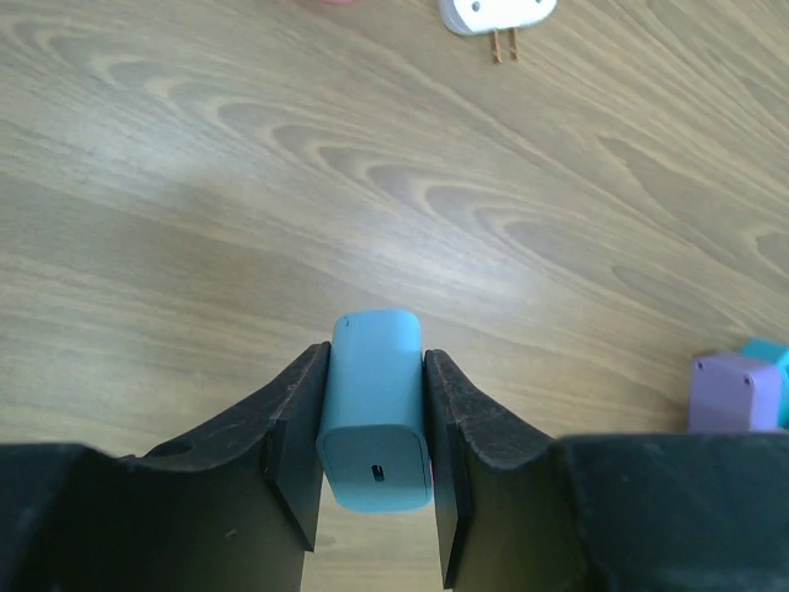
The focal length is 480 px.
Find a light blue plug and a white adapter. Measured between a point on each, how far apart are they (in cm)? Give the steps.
Light blue plug: at (371, 444), depth ~ 11.5 cm
White adapter: at (466, 17), depth ~ 24.4 cm
Gap in the image plane ~ 18.4 cm
Depth gap = 24.4 - 11.5 = 12.9 cm
Straight-line distance = sqrt(gap in the image plane**2 + depth gap**2) = sqrt(18.4**2 + 12.9**2) = 22.5 cm
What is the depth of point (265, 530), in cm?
7.7
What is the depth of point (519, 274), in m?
0.30
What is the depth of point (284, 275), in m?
0.25
